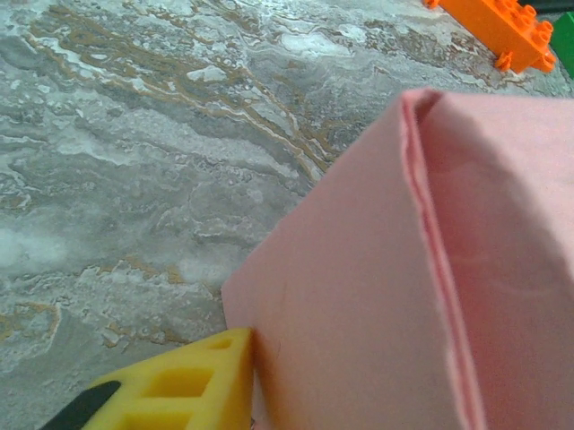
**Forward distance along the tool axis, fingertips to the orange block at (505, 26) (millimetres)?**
193

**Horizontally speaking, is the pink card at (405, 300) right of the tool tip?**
Yes

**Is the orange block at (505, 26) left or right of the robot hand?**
right

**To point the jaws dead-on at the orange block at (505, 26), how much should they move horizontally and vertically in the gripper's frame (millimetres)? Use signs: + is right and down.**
137, -85

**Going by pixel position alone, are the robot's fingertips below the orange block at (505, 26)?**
Yes

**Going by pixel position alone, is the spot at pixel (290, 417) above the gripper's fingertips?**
No

